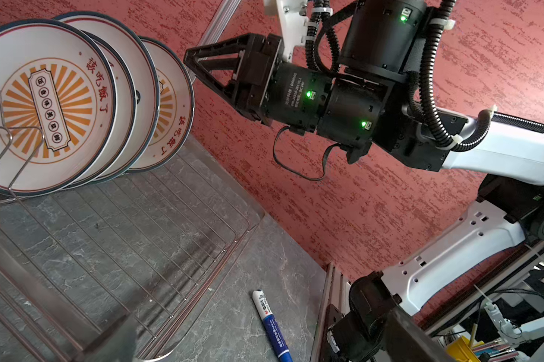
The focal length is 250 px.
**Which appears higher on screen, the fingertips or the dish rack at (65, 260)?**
the dish rack at (65, 260)

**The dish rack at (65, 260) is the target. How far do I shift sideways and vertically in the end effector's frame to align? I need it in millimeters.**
209 to the left / 104 down

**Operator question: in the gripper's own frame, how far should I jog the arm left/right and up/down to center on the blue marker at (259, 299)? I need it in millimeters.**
3 to the right / 256 down

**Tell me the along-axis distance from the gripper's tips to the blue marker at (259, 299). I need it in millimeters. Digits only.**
228

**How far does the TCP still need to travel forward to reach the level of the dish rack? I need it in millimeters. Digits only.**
150

